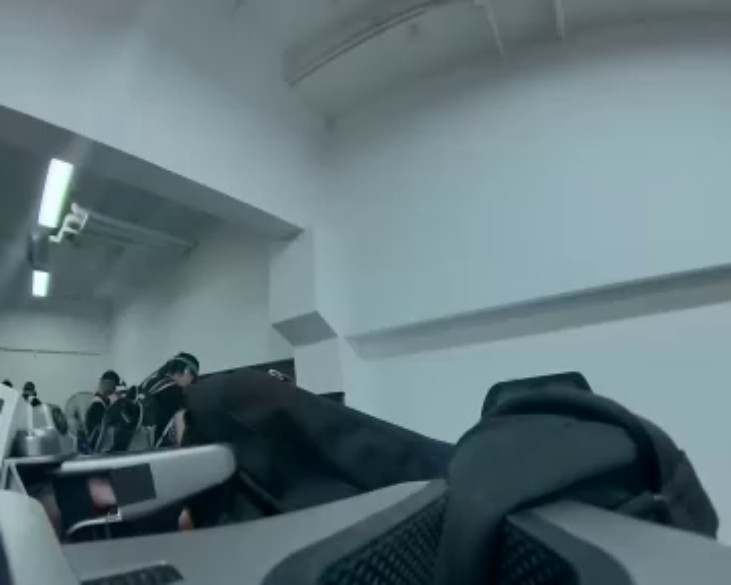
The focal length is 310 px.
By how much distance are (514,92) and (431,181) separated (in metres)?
0.690

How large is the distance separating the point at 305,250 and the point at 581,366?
61.89 inches

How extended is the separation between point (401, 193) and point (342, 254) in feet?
1.593

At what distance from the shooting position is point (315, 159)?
6.762 ft

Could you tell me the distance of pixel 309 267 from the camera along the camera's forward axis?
5.797 ft

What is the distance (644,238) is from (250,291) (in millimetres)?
2529

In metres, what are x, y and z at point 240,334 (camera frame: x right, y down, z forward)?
(-0.986, 0.305, 2.430)

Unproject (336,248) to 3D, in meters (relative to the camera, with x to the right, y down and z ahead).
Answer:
(-0.177, -0.258, 1.873)

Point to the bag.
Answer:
(563, 456)

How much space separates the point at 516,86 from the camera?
141.7cm

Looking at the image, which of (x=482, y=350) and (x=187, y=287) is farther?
(x=187, y=287)

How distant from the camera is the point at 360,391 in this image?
5.596ft

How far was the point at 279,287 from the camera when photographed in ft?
6.207

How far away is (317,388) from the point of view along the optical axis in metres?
1.759

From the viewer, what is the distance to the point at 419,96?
179.2 cm

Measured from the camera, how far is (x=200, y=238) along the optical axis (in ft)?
10.472

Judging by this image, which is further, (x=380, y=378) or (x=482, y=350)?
(x=380, y=378)

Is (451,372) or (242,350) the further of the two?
(242,350)
